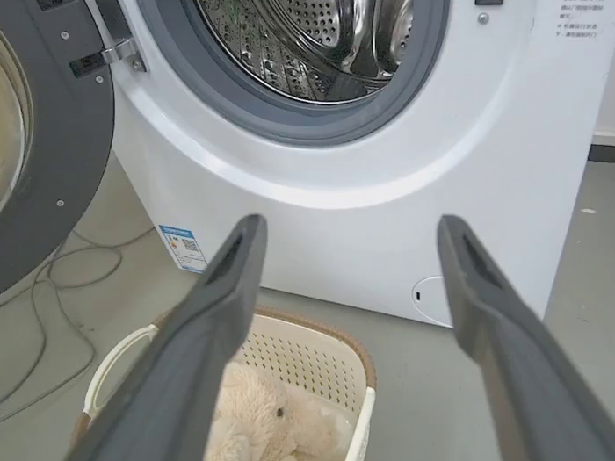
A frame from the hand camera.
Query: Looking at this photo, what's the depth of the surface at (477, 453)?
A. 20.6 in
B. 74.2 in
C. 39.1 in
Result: A.
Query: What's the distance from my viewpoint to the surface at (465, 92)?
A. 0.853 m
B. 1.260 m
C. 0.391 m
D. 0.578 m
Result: C.
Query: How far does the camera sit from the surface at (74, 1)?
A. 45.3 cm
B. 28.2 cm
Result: A.
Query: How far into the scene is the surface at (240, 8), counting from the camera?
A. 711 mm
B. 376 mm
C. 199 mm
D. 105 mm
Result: A.
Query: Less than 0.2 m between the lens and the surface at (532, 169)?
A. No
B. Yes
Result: A.
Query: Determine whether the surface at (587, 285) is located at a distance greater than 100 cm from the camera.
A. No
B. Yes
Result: A.
